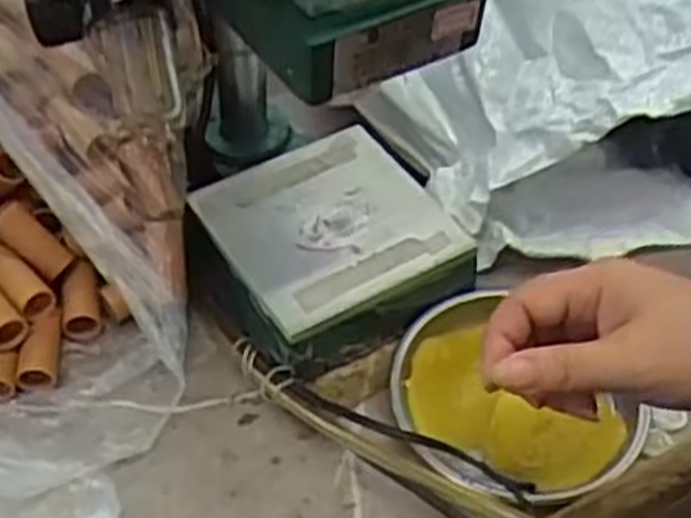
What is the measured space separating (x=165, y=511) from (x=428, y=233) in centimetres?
20.4

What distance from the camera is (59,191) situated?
56.5 centimetres

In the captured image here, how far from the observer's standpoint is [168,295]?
1.821ft

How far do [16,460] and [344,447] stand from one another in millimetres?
166

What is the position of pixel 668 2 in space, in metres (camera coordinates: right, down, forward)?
(0.174, -0.138, 0.553)

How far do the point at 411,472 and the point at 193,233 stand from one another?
19.2cm

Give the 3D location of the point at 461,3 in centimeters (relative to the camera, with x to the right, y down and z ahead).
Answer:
(4.9, -10.7, 42.5)

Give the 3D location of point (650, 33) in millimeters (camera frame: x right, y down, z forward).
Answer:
(163, -121, 549)

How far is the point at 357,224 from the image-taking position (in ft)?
1.85

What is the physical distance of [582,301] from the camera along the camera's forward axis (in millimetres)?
423

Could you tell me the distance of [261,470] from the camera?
1.696 feet

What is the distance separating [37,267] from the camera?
0.57 m

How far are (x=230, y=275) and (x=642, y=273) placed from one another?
235 mm

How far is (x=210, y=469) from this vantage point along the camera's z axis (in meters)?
0.52

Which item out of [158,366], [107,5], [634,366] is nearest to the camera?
[634,366]

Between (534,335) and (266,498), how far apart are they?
0.547 feet

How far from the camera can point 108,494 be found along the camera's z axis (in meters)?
0.49

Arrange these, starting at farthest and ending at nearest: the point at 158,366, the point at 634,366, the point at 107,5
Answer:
the point at 158,366 > the point at 107,5 > the point at 634,366

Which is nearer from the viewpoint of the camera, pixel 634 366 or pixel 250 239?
pixel 634 366

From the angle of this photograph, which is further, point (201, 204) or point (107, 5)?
point (201, 204)

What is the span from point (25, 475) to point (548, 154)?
1.057ft

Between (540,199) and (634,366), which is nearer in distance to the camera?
(634,366)

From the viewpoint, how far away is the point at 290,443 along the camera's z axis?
526mm
